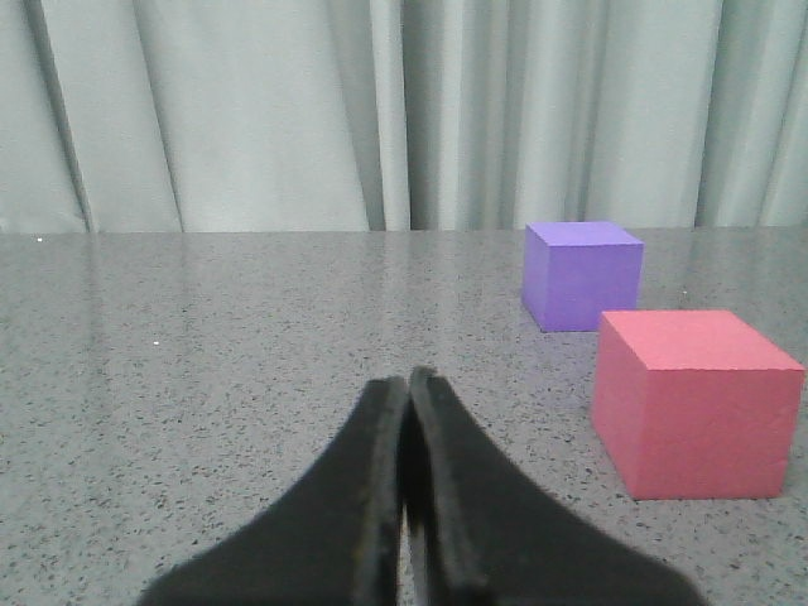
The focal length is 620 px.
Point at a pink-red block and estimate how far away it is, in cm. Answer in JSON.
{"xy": [697, 404], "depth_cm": 23.9}
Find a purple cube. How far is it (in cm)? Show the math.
Pixel: (582, 265)
Edge pixels: (524, 276), (639, 276)
Span in pixels = 639 - 524 = 115 px
Real span ≈ 7.8 cm
Depth = focal length × real span / span in pixels = 620 × 7.8 / 115 = 42.1 cm
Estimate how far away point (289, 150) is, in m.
0.634
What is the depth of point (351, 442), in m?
0.087
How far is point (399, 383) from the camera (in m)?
0.110
